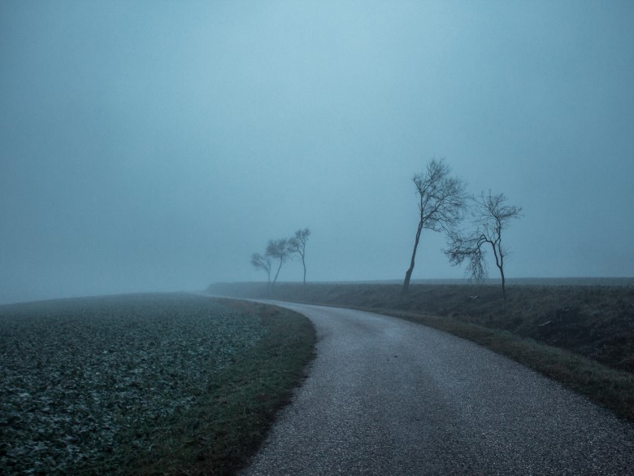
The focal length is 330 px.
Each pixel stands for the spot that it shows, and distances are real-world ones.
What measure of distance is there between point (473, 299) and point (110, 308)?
4363 cm

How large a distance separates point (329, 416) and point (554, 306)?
2035 cm

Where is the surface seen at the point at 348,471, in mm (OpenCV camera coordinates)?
(592, 4434, 6246)

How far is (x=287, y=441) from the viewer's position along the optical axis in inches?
295

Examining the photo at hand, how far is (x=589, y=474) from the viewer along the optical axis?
237 inches

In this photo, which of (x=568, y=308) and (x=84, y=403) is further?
(x=568, y=308)

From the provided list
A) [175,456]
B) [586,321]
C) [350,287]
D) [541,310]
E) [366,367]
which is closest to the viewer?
[175,456]

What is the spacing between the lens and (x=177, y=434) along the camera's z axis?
332 inches

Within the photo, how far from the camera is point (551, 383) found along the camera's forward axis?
36.1ft

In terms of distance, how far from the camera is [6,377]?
12.1m

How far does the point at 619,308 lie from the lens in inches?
728

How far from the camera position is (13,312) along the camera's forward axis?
40293mm

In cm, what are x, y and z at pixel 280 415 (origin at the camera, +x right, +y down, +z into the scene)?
(-100, 490, 906)

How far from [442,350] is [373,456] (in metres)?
10.1

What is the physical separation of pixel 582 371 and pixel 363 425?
907 cm

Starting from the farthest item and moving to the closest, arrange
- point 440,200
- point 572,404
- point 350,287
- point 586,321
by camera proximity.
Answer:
point 350,287 > point 440,200 > point 586,321 > point 572,404

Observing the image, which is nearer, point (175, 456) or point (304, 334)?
point (175, 456)

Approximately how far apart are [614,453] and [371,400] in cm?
538

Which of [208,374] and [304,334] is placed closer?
[208,374]

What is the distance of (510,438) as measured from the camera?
292 inches

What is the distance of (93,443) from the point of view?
8.12m

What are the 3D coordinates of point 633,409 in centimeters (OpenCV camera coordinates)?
(822, 447, 862)

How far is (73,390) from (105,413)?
8.01ft
